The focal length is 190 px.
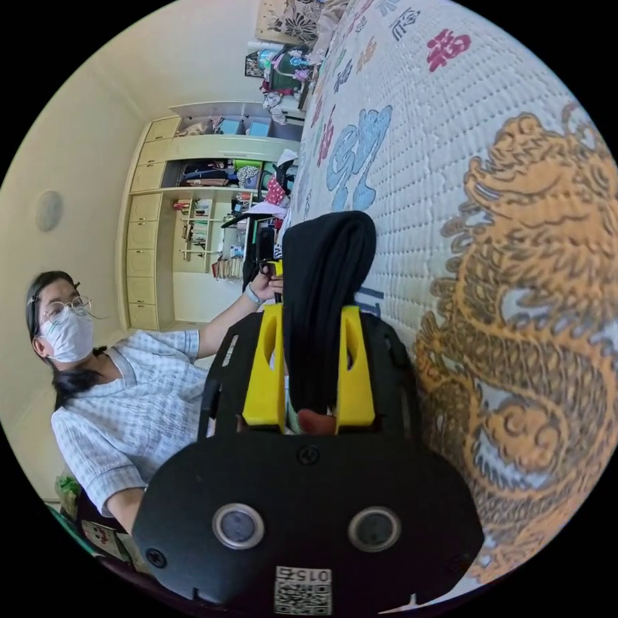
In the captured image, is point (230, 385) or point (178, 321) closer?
point (230, 385)

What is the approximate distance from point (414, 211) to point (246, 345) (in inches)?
4.02

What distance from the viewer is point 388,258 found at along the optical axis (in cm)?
9.5

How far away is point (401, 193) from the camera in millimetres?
80

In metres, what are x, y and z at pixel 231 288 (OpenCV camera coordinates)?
(-1.283, -0.333, 2.923)

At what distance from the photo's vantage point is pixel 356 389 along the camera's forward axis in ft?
0.22

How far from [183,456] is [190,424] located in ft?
1.00

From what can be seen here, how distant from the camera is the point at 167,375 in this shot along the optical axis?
0.984ft

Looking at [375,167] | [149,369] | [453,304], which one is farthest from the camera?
[149,369]

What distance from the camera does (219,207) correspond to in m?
2.53

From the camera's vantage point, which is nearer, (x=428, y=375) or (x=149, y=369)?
(x=428, y=375)

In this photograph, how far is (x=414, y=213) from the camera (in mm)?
73

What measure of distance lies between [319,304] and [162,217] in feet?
10.54

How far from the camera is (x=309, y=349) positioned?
11.9 centimetres

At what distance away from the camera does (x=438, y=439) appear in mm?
51

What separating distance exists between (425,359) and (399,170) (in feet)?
0.32

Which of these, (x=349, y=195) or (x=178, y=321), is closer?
(x=349, y=195)

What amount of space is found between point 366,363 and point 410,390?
0.073 ft

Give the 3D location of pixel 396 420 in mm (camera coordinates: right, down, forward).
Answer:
(31, 40, 56)

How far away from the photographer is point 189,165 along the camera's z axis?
1.89 meters

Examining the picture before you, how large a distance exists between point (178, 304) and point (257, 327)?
3571mm

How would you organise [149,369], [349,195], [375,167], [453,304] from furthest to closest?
[149,369], [349,195], [375,167], [453,304]

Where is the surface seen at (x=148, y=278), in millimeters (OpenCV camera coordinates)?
(-2409, -466, 2176)
